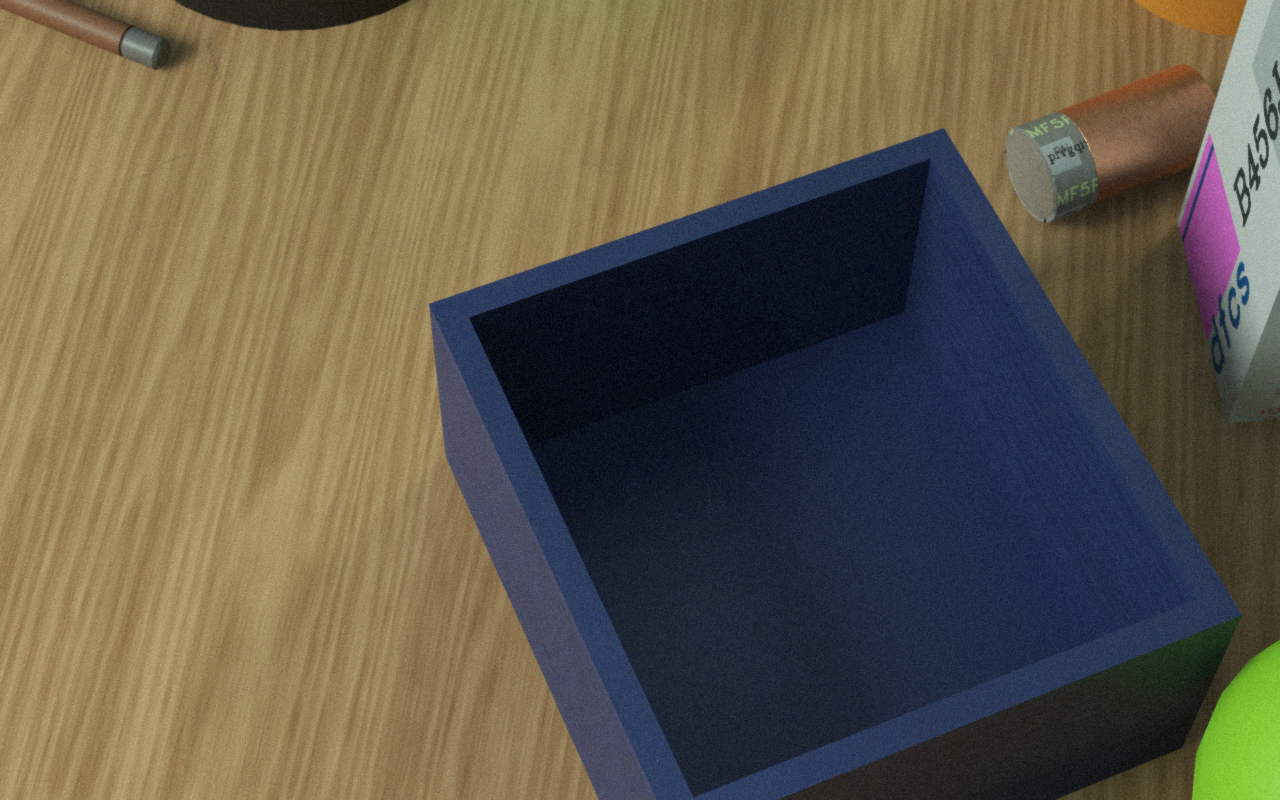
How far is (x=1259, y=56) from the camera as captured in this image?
58.8 cm

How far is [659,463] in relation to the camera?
2.052ft

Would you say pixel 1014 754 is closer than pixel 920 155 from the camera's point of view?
Yes

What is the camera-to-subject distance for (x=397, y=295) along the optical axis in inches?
25.77

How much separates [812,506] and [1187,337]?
0.359ft

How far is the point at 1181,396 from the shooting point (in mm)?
640

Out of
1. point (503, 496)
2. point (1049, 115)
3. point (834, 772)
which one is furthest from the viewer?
point (1049, 115)

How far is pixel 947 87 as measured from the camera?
69.2 centimetres

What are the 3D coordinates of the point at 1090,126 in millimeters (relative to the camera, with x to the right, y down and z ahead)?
(114, -69, 652)

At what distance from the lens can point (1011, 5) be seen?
707 mm

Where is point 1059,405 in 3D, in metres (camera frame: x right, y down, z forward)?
(0.093, 0.001, 0.571)

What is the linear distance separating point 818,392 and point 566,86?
11.7cm

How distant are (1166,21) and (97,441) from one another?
0.308m

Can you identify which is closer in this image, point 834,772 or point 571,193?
point 834,772

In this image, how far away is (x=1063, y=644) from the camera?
60.0cm

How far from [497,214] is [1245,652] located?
21.8cm

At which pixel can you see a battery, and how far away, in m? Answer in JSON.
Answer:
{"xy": [1109, 143], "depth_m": 0.651}

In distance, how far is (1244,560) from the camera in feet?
2.021
